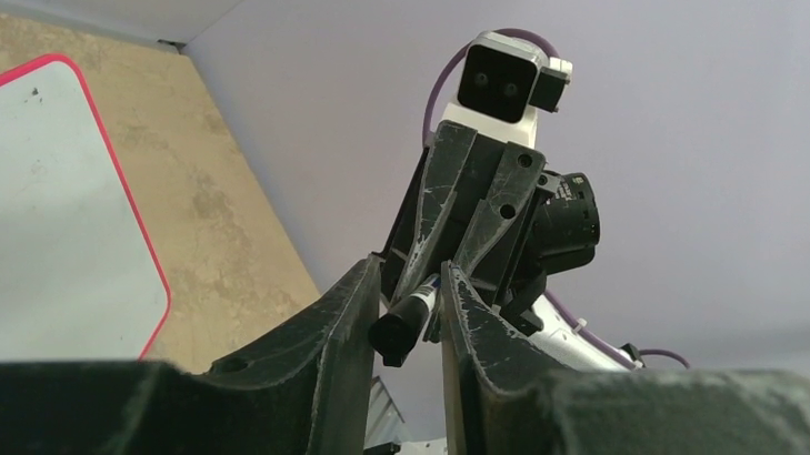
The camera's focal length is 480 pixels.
Does the end effector have to travel left to line up with the whiteboard at (61, 285)? True or false? True.
how far till the fingertips are even with the whiteboard at (61, 285)
Report lengths in centimetres. Around 12.0 cm.
